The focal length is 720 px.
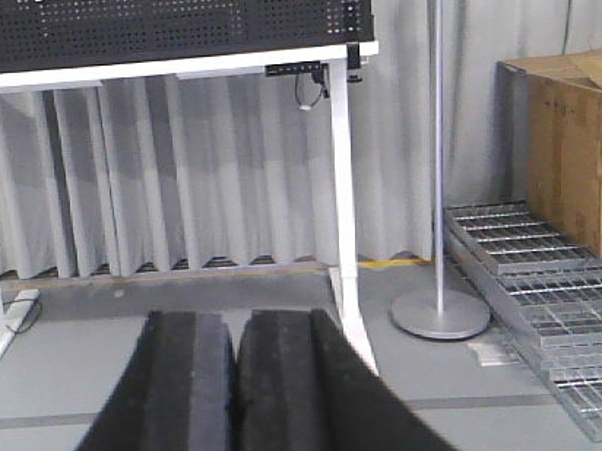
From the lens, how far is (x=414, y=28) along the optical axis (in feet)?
7.55

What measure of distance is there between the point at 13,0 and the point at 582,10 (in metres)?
1.80

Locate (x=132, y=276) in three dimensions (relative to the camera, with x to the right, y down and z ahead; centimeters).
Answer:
(-58.4, 17.8, 248.8)

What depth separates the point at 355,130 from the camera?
7.867ft

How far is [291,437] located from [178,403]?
15mm

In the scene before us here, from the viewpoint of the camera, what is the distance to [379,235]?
8.198 feet

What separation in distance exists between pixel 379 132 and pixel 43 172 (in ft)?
3.69

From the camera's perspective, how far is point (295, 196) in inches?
96.93

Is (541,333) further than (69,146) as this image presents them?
No

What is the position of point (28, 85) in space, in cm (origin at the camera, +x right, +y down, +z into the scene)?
(-61.8, -31.8, 158.6)

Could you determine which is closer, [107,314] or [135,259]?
[107,314]

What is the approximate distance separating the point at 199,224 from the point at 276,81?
1.828 ft

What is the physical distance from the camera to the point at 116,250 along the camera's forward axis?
2.44m

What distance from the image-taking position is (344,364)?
10.2 centimetres

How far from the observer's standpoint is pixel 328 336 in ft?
0.36

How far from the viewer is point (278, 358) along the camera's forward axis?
10.5 cm

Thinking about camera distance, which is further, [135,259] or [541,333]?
[135,259]

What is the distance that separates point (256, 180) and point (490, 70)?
0.87 meters

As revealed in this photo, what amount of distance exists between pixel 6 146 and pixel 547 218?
172.4 centimetres

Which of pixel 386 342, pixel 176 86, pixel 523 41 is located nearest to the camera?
pixel 386 342

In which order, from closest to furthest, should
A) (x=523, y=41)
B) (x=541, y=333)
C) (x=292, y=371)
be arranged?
(x=292, y=371)
(x=541, y=333)
(x=523, y=41)

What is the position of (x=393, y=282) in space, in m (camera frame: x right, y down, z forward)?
(0.299, 0.183, 2.415)

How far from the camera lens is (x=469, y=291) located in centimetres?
230.4
